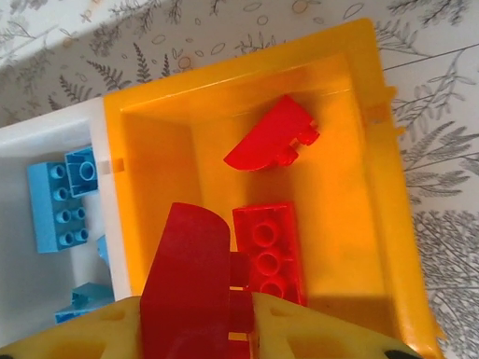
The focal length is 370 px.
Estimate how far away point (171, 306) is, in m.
0.077
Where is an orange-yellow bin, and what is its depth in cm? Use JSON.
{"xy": [152, 164], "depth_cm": 18.9}
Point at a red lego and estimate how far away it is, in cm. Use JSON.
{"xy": [185, 285], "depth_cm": 8.3}
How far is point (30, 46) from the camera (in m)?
0.303
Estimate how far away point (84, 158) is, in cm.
25.9
